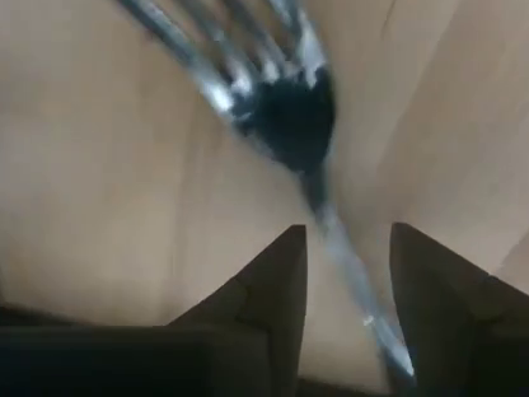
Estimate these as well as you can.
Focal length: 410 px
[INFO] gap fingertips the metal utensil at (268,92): 0.045m
